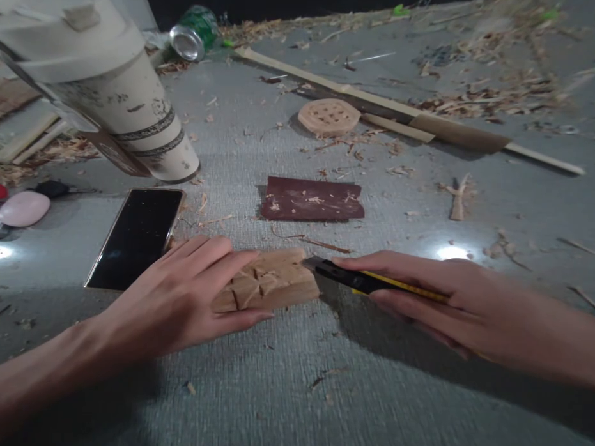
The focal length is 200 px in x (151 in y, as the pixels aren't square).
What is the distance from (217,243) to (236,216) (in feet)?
0.263

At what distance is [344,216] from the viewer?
0.239m

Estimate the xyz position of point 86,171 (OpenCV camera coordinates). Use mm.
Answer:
(-308, -101, 236)

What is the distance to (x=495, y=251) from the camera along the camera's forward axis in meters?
0.260

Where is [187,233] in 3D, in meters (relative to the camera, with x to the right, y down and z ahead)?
(-0.131, 0.017, 0.219)

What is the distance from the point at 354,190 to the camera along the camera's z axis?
264 millimetres

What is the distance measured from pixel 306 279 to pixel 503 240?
0.220 meters

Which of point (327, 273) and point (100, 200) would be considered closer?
point (327, 273)

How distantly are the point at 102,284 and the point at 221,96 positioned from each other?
0.418m

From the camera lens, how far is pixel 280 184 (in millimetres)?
249

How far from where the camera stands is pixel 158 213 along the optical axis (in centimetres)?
21.2

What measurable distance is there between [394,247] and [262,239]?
14.2 cm

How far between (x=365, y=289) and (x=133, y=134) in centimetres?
26.8

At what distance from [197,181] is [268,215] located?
0.394 ft

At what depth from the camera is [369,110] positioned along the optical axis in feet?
1.072

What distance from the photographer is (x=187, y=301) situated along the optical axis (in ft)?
0.428

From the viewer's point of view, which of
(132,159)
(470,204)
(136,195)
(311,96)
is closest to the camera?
(132,159)

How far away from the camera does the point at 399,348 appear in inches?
7.90

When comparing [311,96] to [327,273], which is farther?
[311,96]

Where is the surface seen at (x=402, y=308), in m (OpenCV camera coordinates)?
(0.076, 0.085, 0.173)

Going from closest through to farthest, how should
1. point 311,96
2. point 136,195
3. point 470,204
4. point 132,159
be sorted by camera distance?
point 132,159 < point 136,195 < point 470,204 < point 311,96

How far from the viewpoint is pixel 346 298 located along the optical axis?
0.700 feet

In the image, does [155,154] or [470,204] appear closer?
[155,154]
